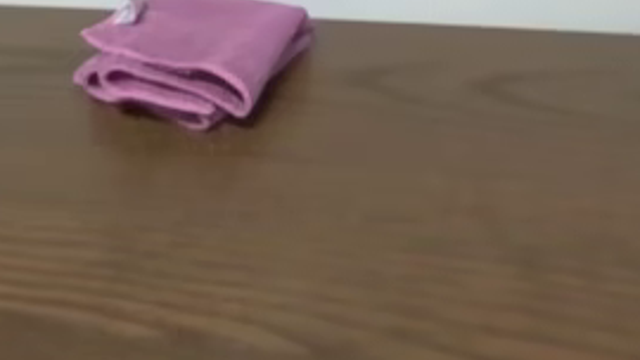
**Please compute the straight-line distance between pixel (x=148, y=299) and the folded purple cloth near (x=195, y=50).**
0.177 m

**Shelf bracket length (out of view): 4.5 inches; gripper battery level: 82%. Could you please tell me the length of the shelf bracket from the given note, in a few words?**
4.5 inches

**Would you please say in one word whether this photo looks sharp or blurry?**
Blurry

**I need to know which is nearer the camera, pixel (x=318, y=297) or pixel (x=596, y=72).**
Pixel (x=318, y=297)

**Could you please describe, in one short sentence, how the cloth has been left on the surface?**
The cloth is folded into layers.

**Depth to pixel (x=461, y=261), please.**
0.374 m

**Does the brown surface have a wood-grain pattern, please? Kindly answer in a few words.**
Yes, it does.

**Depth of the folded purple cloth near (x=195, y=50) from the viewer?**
0.462 m

